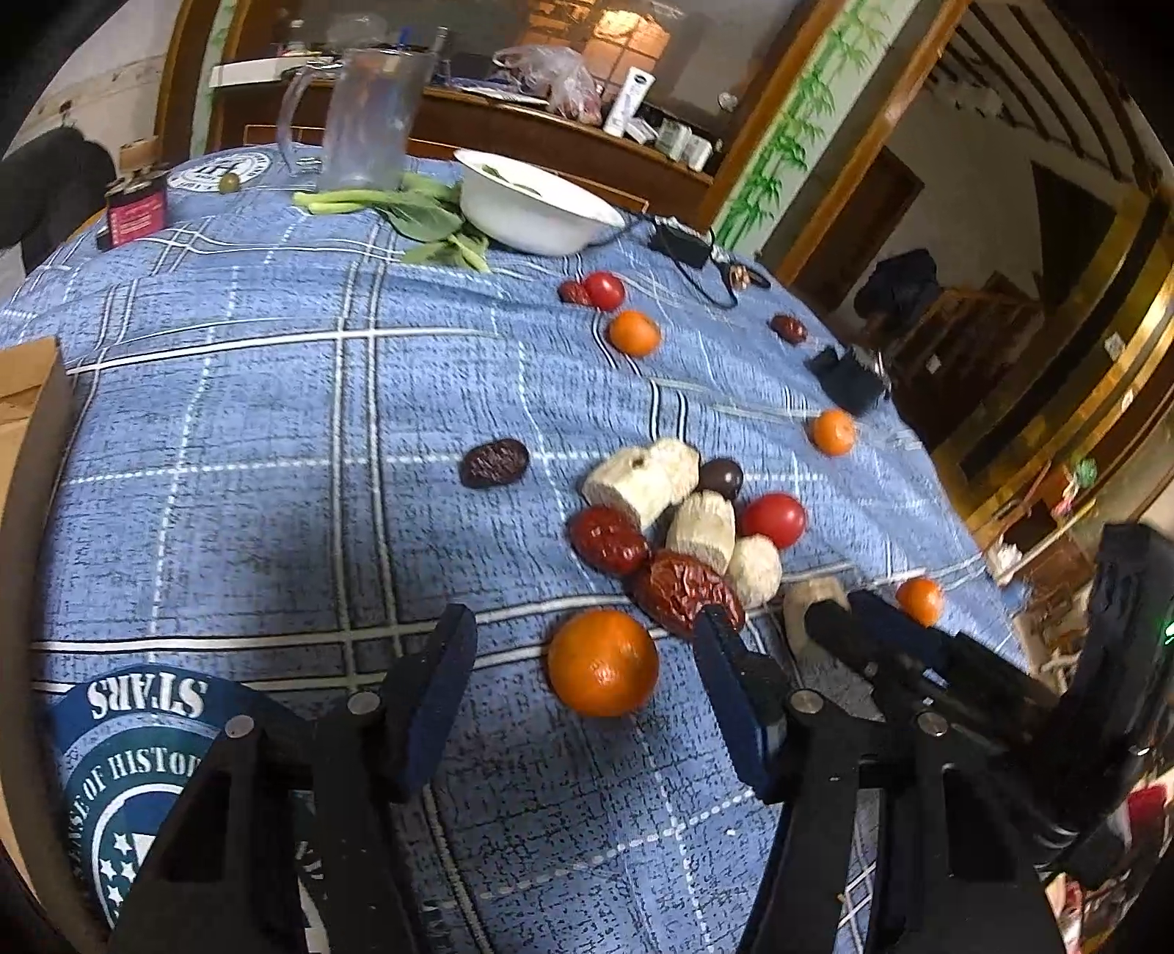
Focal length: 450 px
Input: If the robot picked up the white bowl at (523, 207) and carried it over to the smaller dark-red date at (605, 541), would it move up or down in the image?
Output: down
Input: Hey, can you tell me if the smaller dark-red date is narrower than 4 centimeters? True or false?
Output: true
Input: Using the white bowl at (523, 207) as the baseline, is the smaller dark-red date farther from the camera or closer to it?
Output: closer
